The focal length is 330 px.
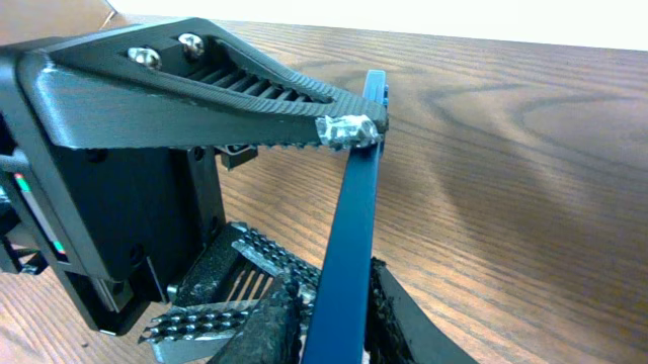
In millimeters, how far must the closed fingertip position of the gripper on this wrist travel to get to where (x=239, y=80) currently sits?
72

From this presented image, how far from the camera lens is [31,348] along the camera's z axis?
36.7 cm

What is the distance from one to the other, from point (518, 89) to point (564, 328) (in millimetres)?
233

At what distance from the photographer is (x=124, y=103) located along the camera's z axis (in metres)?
0.071

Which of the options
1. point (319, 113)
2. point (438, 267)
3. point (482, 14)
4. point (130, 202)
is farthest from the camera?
point (482, 14)

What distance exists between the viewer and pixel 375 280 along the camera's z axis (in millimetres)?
83

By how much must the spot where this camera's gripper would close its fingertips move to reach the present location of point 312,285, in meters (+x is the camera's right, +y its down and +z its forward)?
(-0.003, 0.010, 0.044)

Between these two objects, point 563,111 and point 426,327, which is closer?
point 426,327

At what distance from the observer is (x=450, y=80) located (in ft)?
1.231

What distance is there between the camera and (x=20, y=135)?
0.243 feet

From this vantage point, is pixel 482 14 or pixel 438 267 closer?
pixel 438 267

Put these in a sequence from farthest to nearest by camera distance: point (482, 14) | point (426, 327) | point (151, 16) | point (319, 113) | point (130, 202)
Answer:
point (151, 16) → point (482, 14) → point (130, 202) → point (319, 113) → point (426, 327)

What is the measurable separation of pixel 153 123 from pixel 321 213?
0.275 m

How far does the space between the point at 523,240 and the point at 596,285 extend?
0.056 meters

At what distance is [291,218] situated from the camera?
1.149 ft

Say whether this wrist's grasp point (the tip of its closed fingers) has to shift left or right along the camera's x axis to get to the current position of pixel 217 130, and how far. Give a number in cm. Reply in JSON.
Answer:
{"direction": "left", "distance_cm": 2.4}

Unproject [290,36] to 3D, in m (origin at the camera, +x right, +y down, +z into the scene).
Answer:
(-0.047, -0.218, 0.497)

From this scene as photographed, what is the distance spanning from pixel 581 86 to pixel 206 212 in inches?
14.82

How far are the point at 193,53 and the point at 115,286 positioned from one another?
8.8 centimetres

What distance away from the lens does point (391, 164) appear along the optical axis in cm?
34.6

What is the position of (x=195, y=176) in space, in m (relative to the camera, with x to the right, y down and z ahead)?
(-0.051, -0.002, 0.134)

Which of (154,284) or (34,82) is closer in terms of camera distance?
(34,82)

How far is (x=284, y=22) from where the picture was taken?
51.5 cm

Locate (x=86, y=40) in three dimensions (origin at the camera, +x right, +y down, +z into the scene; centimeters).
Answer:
(-5.2, -3.1, 7.2)

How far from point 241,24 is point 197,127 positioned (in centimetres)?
54.4

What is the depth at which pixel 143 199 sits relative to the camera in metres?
0.110

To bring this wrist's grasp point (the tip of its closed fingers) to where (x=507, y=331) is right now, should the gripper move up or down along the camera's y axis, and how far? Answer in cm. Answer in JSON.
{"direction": "down", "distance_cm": 8.1}
